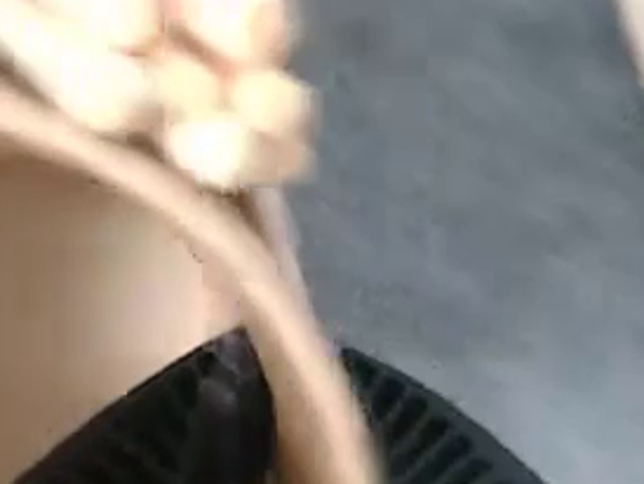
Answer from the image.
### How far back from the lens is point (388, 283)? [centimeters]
25.8 cm

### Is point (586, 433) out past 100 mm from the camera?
Yes

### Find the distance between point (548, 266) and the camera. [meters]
0.258 m

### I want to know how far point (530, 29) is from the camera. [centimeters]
25.5 cm

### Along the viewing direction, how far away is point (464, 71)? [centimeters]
25.5 cm

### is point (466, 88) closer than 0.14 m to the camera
No

